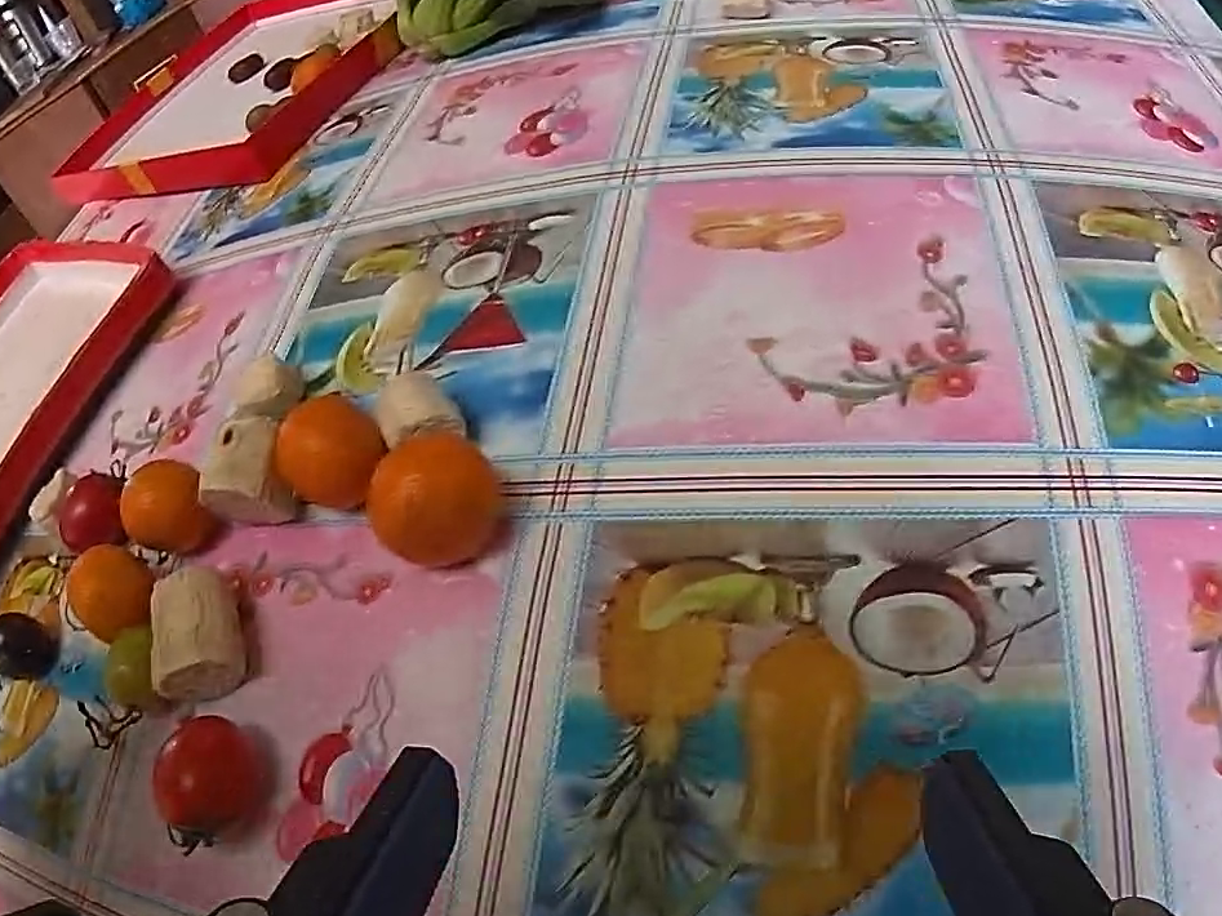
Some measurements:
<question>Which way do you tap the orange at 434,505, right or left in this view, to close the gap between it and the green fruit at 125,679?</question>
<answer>left</answer>
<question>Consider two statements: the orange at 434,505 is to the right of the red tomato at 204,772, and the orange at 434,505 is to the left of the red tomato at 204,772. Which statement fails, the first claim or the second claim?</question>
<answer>the second claim</answer>
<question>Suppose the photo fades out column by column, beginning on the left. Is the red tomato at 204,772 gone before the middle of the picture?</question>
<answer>yes</answer>
